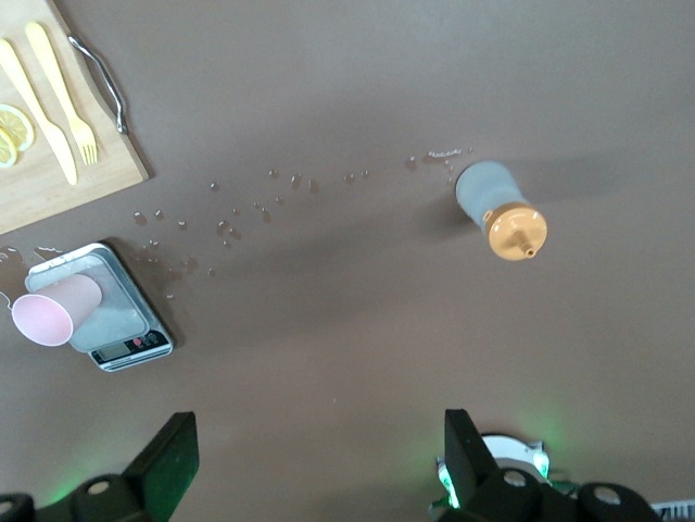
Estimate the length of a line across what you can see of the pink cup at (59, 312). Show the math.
True span: about 7.2 cm
Endpoints: (48, 285), (70, 337)
Span in the image = sqrt((70 - 48)^2 + (337 - 285)^2) = 56 px
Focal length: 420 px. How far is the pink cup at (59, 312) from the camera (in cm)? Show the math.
Distance from the camera = focal length * true span / span in the image = 420 * 7.2 / 56 = 54.0 cm
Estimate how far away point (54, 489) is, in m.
0.881
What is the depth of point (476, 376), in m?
0.667
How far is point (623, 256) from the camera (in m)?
0.560
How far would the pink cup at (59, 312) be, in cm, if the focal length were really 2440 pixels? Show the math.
Distance from the camera = focal length * true span / span in the image = 2440 * 7.2 / 56 = 313.7 cm
